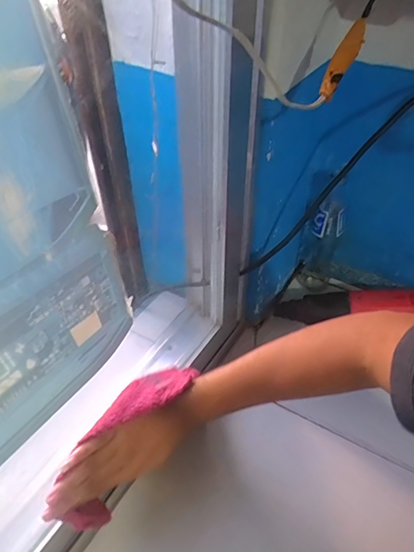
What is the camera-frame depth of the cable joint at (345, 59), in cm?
44.2
